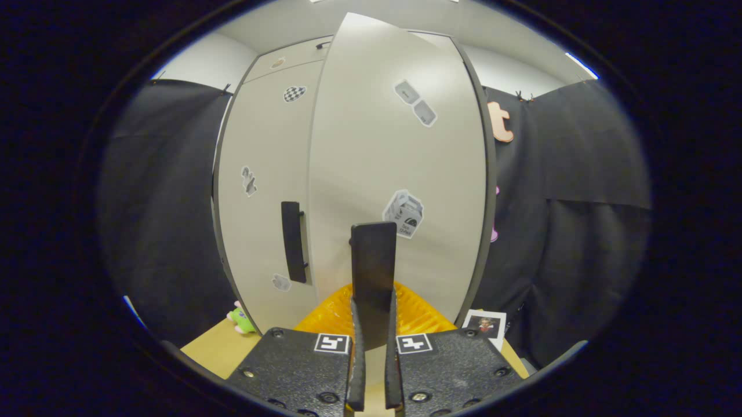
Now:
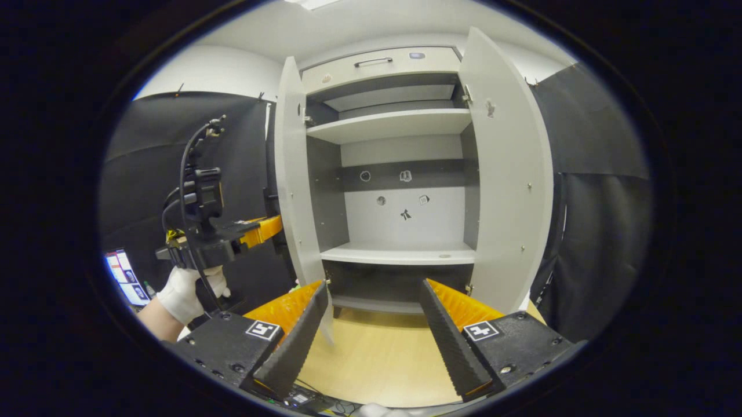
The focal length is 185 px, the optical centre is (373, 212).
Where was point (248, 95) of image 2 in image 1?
[215, 86]
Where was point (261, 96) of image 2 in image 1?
[226, 88]
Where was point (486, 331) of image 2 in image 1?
on the gripper
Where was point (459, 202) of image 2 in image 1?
hidden
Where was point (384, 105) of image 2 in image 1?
hidden
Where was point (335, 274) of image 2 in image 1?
hidden
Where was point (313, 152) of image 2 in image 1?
hidden
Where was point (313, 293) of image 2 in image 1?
moved
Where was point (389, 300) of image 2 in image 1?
hidden
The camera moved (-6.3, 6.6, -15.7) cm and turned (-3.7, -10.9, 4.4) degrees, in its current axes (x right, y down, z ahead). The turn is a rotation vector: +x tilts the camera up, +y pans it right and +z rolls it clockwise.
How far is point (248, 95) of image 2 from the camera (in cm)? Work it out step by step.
In image 1: (215, 86)
Lens distortion: too large to triangulate
Depth by eye ≈ 75.5 cm
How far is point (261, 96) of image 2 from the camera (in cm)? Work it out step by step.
In image 1: (226, 88)
Lens distortion: too large to triangulate
Depth by eye ≈ 82.4 cm
